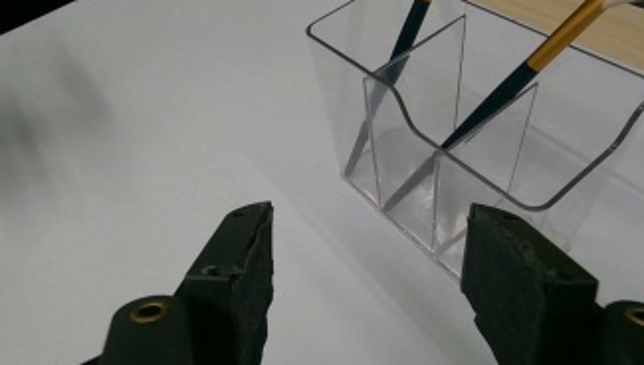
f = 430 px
direct distance the holder at (x=541, y=151)–point (x=425, y=16):
8 centimetres
nearer item, the holder at (x=541, y=151) vs point (x=322, y=6):
the holder at (x=541, y=151)
foreground pick, point (x=377, y=284) vs point (x=165, y=116):
point (x=377, y=284)
distance between point (x=322, y=6) and point (x=377, y=284):
28 centimetres
